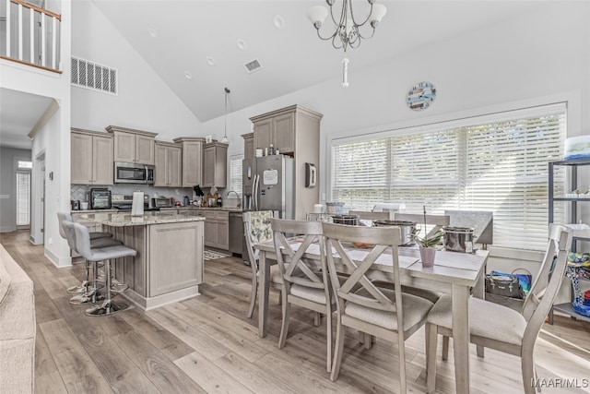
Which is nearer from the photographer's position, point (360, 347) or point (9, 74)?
point (360, 347)

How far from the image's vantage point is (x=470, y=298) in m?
1.79

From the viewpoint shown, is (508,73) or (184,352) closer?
(184,352)

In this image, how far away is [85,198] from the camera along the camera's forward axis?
5414mm

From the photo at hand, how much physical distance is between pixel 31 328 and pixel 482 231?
346cm

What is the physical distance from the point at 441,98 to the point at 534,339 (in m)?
3.03

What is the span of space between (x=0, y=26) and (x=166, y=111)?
10.9 feet

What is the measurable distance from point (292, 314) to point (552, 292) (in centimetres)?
204

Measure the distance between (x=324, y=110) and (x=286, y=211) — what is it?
6.22ft

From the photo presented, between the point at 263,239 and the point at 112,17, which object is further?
the point at 112,17

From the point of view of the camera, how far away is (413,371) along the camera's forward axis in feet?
6.05

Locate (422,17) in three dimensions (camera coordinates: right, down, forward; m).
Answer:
(1.55, -2.18, 3.25)

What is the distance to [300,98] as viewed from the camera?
5035 millimetres

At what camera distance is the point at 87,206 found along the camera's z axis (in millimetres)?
5148

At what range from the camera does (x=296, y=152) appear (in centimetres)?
444

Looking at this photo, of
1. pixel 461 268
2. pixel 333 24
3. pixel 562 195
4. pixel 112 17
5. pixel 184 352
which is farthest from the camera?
pixel 112 17

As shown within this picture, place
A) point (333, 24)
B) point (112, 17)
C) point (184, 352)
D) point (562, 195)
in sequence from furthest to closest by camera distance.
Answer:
point (112, 17) → point (333, 24) → point (562, 195) → point (184, 352)

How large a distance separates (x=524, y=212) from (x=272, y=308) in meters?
2.97

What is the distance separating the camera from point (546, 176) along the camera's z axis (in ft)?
9.38

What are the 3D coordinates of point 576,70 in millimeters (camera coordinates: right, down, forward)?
(2836, -1272, 2697)

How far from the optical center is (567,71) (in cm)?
274

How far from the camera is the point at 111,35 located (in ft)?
19.2

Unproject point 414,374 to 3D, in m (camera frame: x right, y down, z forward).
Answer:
(0.81, 1.20, 1.82)
